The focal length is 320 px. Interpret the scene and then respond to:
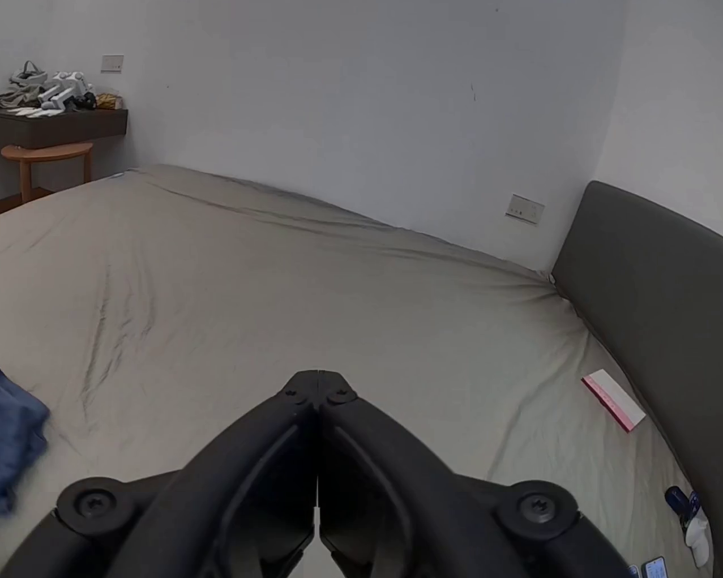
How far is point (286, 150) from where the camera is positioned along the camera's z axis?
126.1 centimetres

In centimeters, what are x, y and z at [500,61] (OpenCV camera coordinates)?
(60.8, -88.9, 101.4)

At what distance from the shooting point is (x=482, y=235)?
138.2 centimetres

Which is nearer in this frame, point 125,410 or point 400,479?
point 400,479

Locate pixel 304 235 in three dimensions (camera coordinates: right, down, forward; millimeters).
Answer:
(-186, -174, 1033)

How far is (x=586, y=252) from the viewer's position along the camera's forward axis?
3.735 feet

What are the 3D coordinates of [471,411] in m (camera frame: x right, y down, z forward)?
(0.212, 0.237, 0.571)

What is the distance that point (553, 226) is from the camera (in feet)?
4.370

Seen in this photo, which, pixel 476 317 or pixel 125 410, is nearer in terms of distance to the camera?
pixel 125 410

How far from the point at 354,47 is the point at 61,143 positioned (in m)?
1.338

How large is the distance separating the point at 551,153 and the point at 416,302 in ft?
3.189

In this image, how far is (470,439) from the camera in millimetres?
514

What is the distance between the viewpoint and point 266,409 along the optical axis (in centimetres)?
8.6

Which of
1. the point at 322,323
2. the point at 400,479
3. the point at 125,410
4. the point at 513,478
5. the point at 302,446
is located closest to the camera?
the point at 400,479

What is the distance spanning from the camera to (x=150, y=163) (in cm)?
131.7

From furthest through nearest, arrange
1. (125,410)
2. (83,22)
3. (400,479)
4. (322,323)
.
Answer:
(83,22) → (322,323) → (125,410) → (400,479)

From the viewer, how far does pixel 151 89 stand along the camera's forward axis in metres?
1.123

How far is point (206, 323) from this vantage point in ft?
1.839

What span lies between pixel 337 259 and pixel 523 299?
69.5 centimetres

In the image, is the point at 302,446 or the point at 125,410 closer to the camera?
the point at 302,446

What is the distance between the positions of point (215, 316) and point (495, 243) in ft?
4.057

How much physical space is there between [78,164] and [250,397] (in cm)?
176.6

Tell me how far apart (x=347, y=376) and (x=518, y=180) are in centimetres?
116.0
